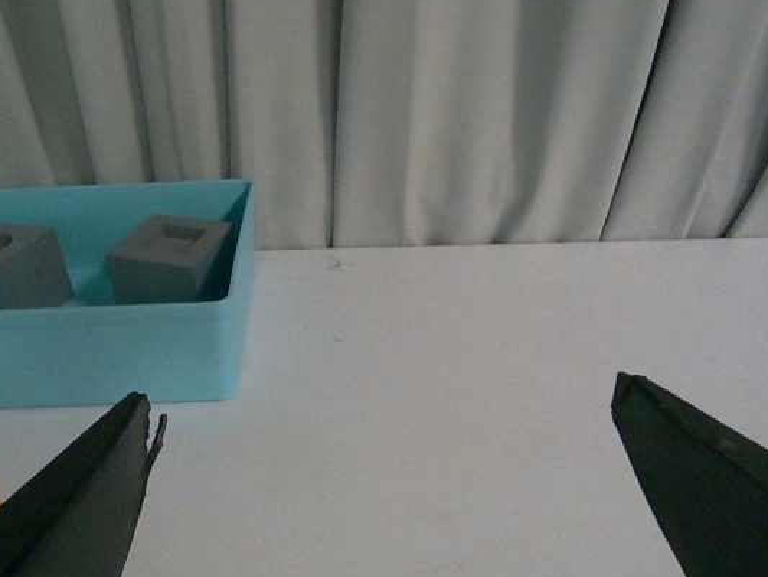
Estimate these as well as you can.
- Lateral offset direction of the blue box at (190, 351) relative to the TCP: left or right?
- Left.
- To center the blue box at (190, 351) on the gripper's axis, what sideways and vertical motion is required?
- Left by 102 mm, then down by 205 mm.
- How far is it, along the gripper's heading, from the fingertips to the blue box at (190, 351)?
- About 272 mm.
